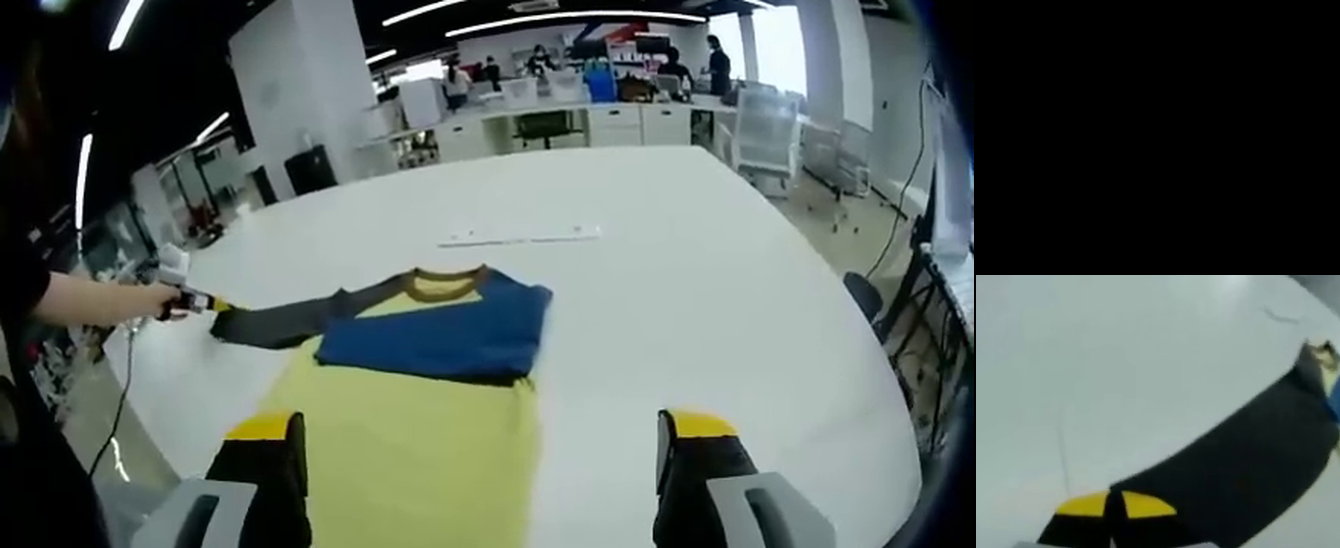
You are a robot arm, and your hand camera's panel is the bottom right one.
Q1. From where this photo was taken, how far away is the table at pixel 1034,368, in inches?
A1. 8.3 inches from the camera.

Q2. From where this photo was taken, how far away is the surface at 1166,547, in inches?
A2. 2.5 inches from the camera.

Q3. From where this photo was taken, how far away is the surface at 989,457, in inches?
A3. 5.7 inches from the camera.

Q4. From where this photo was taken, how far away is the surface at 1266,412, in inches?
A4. 8.9 inches from the camera.

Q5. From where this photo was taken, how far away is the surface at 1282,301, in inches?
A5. 20.7 inches from the camera.

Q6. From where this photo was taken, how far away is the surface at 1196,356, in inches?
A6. 10.5 inches from the camera.

